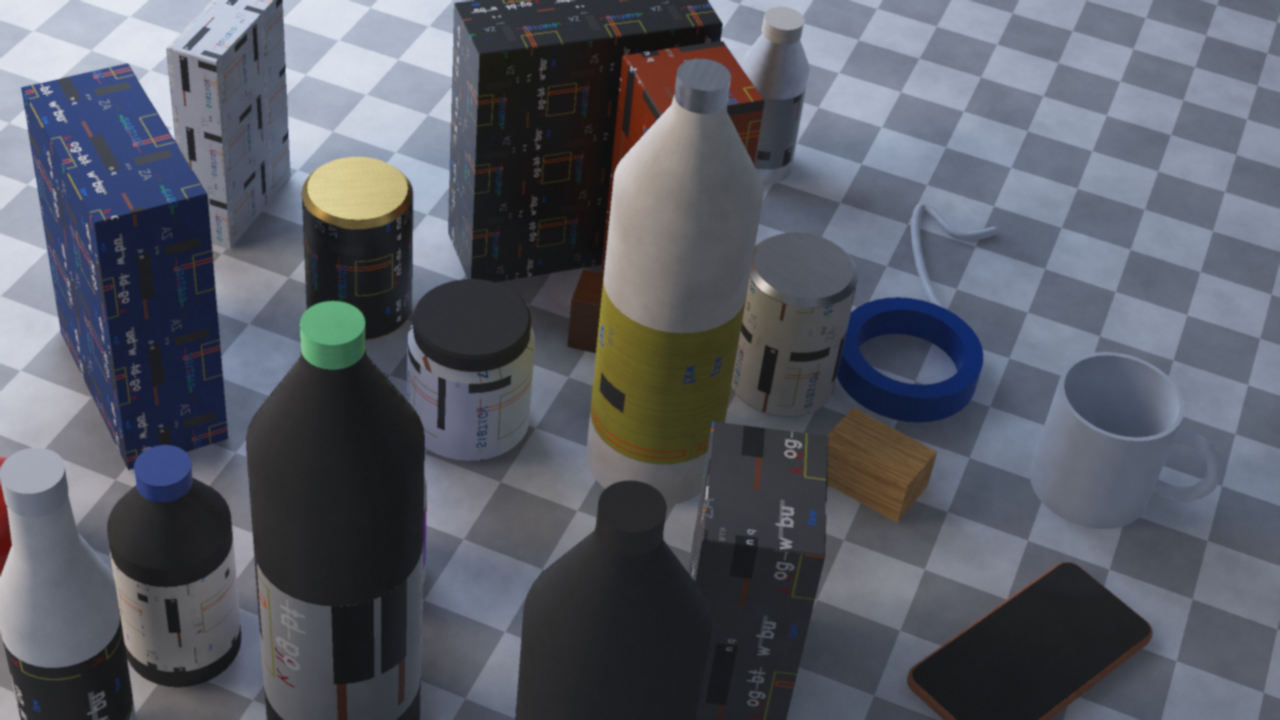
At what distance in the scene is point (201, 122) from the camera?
132.8 cm

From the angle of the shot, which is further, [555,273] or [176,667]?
[555,273]

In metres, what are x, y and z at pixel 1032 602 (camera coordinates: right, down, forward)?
(0.247, 0.153, 1.219)

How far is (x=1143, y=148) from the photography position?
1.590 m

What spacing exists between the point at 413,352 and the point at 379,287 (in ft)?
0.321

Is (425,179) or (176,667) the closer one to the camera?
(176,667)

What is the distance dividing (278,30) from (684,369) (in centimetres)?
41.6

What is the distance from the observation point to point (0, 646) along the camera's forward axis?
1.135 meters

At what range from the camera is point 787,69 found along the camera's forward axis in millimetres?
1443

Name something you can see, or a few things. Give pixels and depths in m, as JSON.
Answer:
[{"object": "box", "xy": [129, 259], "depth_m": 1.128}]

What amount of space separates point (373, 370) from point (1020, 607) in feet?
1.600

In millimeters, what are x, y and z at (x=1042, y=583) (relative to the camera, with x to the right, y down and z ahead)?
(256, 142, 1231)

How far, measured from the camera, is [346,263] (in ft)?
4.237

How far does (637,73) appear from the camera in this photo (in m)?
1.265

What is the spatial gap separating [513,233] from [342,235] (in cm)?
14.5

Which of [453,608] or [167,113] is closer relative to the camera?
[453,608]

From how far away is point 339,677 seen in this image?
3.362 ft

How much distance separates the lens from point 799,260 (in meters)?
1.280
